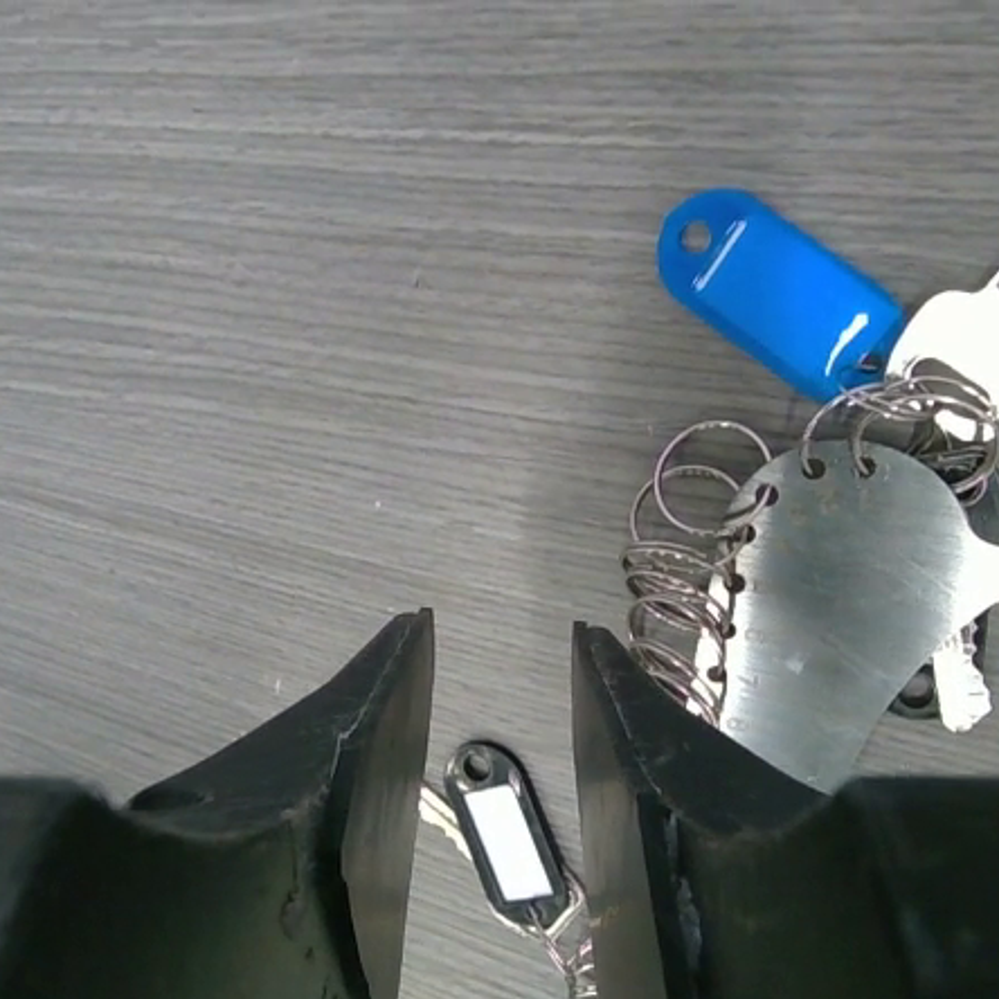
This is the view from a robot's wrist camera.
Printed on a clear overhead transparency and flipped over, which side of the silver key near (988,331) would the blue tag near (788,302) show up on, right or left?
Right
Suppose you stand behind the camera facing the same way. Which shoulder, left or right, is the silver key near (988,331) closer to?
Right
